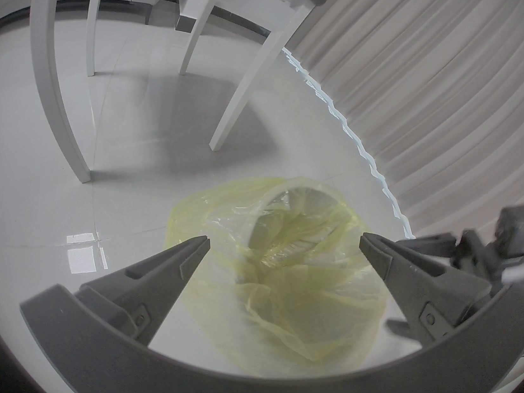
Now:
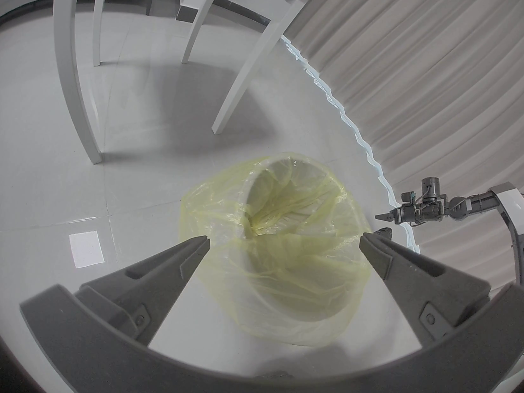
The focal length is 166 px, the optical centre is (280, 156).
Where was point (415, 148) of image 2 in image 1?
[419, 159]
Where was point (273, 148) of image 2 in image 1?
[275, 165]
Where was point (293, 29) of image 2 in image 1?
[294, 40]
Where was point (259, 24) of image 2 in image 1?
[259, 35]
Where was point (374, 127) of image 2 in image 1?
[377, 138]
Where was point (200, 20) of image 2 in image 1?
[198, 29]
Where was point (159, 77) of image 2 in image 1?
[156, 89]
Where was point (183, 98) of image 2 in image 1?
[180, 112]
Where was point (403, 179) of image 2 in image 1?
[408, 191]
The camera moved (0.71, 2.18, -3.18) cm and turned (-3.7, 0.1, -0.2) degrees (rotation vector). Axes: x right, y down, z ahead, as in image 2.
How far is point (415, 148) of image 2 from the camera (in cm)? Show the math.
Match in image 1: (419, 159)
Lens distortion: too large to triangulate
Depth ≈ 102.9 cm
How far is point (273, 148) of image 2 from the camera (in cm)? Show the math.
Match in image 1: (275, 165)
Lens distortion: small
With the camera's turn undone = (275, 165) rotated by (3.7, -0.1, 0.2) degrees = (275, 154)
Shift in y = 154 − 148 = 6 px, too small to triangulate
Depth ≈ 61.7 cm
